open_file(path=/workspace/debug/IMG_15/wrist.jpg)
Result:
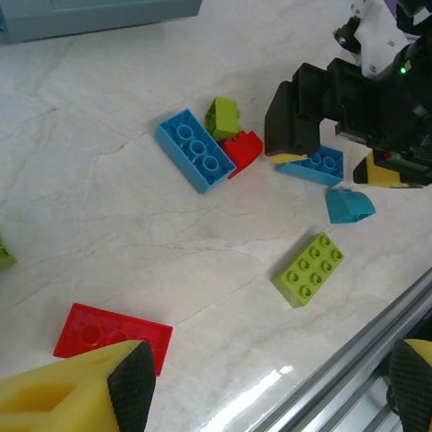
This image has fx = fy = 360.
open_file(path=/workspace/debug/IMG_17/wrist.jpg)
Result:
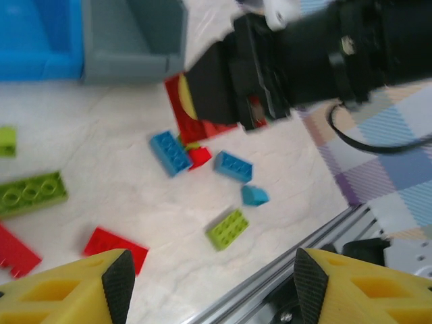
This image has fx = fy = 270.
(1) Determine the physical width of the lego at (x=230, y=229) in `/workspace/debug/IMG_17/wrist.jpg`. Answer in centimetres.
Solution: approximately 3.1 centimetres
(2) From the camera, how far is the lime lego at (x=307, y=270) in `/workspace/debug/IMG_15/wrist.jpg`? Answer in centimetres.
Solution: approximately 30.4 centimetres
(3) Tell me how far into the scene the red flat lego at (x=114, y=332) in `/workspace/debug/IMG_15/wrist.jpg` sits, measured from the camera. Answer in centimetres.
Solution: approximately 22.5 centimetres
